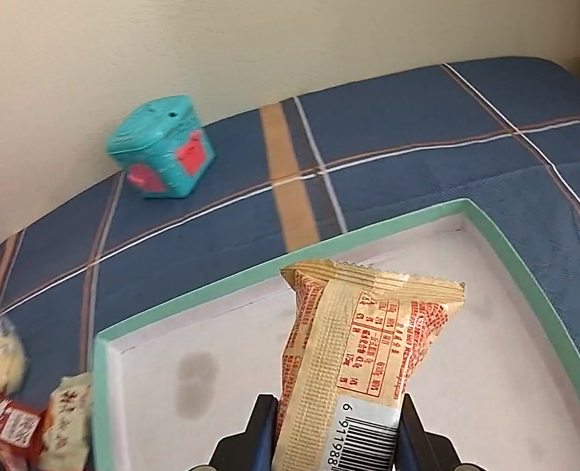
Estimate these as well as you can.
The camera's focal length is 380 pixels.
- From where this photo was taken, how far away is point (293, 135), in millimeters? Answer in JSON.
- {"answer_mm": 391}
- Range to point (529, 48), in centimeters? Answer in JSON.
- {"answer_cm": 41.8}
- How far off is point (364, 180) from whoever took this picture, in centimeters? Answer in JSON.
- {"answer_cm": 31.2}
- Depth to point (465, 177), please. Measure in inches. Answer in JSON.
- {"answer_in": 11.3}
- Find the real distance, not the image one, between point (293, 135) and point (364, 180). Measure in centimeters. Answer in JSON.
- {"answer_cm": 11.6}
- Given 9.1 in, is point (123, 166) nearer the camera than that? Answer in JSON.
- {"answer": false}
